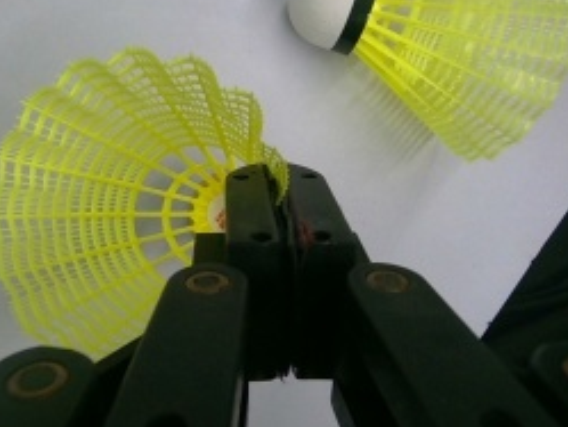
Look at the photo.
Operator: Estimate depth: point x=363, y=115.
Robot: ~7.5 inches.
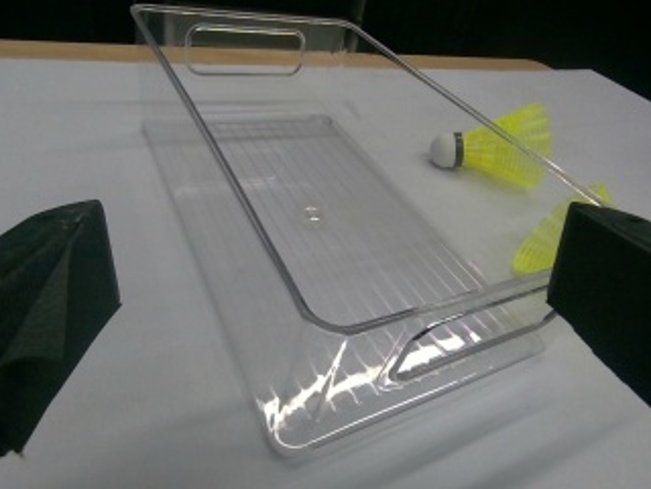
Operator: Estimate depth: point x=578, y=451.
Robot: ~7.3 inches.
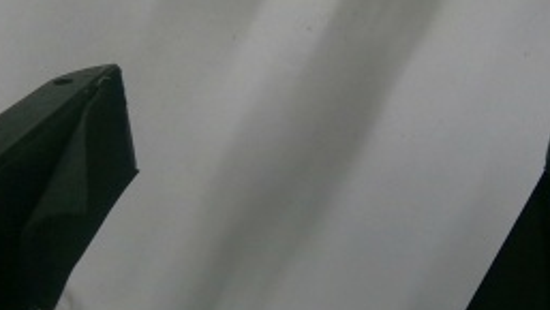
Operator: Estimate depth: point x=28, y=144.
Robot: ~2.7 inches.
